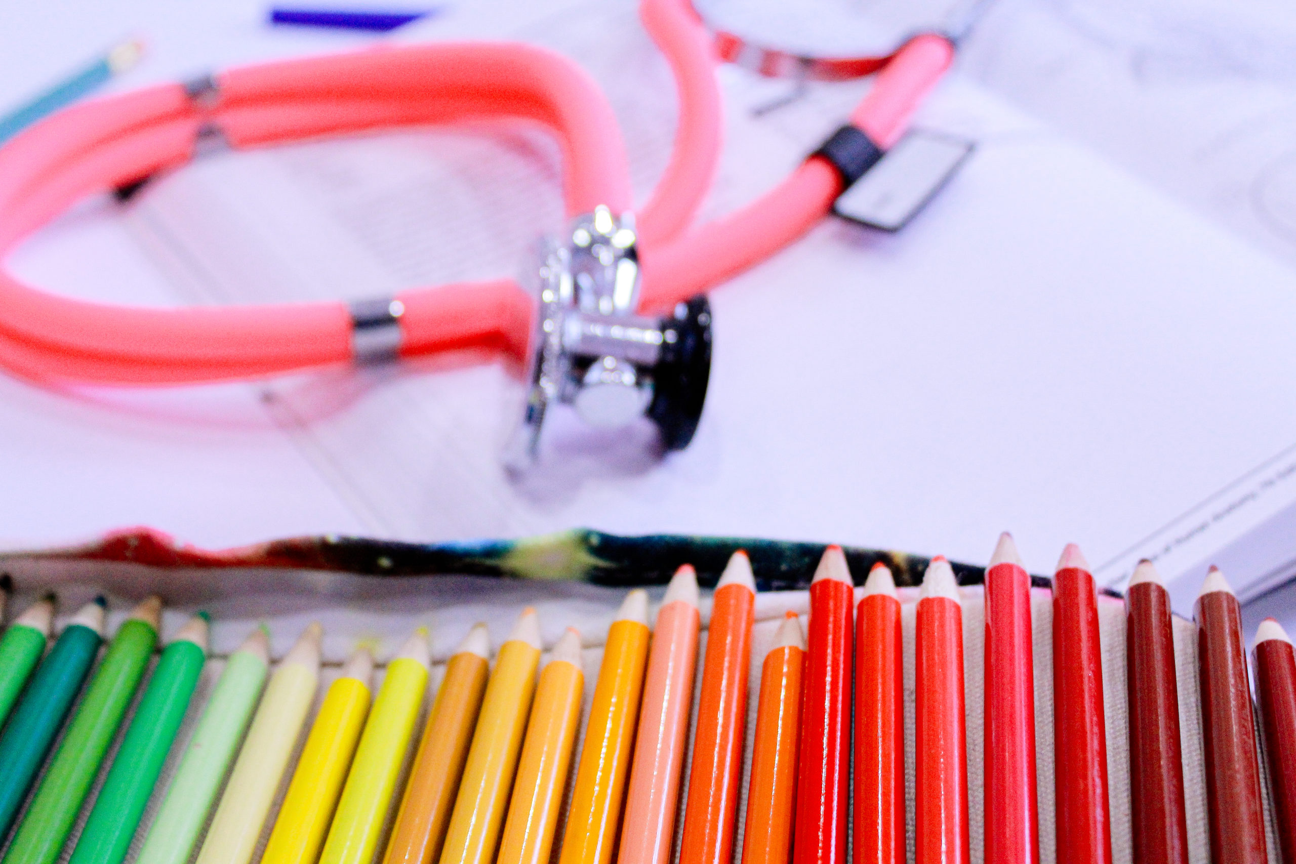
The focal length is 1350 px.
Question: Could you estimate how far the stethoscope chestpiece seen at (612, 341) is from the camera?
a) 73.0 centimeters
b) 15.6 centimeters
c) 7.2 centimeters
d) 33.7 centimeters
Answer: d) 33.7 centimeters

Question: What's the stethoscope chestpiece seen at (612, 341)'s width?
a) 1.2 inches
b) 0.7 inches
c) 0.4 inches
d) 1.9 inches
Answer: d) 1.9 inches

